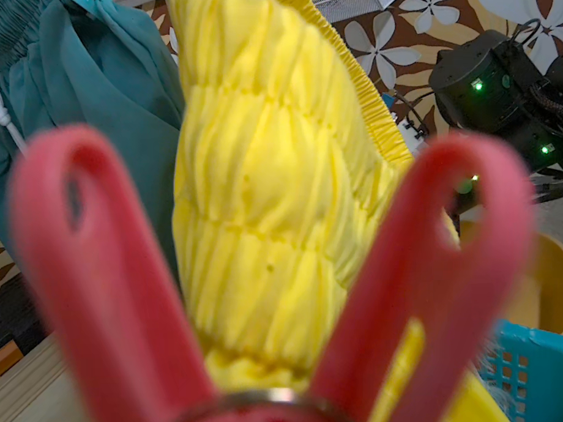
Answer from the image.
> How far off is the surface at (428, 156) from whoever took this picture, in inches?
About 2.7 in
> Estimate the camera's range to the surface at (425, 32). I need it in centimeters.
About 72.3 cm
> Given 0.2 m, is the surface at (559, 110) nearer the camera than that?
No
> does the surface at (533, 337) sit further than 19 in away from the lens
No
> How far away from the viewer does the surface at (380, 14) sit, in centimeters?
About 74.5 cm
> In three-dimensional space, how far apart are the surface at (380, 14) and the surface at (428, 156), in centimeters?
About 77.2 cm
